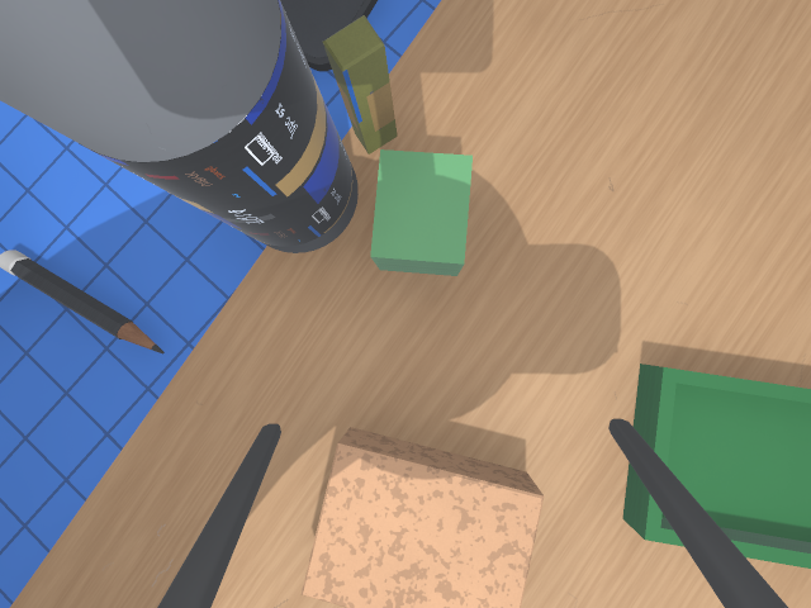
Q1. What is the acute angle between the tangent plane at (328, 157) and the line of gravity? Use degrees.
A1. 0°

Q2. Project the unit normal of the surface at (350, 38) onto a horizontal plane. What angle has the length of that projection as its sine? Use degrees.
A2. 0°

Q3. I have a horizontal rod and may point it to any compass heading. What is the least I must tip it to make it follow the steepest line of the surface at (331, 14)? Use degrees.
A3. 0°

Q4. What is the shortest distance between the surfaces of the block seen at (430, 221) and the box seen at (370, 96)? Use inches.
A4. 0.6 inches

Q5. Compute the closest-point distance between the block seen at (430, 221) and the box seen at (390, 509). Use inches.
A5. 2.8 inches

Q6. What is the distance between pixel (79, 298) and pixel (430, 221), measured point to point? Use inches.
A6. 6.3 inches

